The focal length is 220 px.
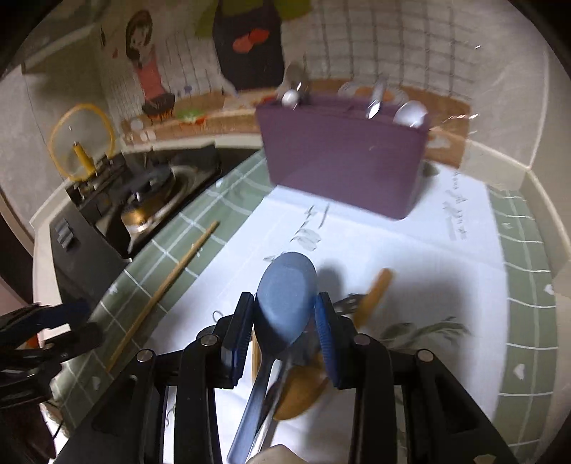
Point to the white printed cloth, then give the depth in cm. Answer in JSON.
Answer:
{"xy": [410, 257], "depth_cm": 18.2}

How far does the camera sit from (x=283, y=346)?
10.5 cm

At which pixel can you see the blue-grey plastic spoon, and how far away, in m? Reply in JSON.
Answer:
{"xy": [286, 303], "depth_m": 0.111}

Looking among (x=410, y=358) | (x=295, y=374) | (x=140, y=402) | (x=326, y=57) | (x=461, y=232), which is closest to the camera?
(x=140, y=402)

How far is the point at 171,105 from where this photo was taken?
48.5 cm

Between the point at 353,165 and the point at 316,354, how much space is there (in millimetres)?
172

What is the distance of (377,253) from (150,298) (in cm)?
22.5

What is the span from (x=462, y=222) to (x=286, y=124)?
0.23m

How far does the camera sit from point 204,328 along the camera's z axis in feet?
0.54

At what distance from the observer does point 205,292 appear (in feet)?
0.62

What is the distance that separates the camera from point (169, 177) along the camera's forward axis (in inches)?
11.52

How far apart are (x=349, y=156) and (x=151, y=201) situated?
263 mm

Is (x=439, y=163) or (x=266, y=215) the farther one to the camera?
(x=439, y=163)

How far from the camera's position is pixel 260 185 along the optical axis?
0.28 metres

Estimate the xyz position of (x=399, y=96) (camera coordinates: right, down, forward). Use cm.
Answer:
(18.2, -23.0, 25.4)

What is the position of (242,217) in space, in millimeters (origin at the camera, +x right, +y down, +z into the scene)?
(-48, -30, 250)

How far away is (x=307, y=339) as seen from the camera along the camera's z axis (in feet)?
0.49

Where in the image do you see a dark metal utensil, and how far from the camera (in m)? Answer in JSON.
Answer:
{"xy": [348, 303], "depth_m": 0.164}

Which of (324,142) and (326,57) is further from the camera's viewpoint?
(326,57)

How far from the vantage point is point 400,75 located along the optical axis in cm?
22.7
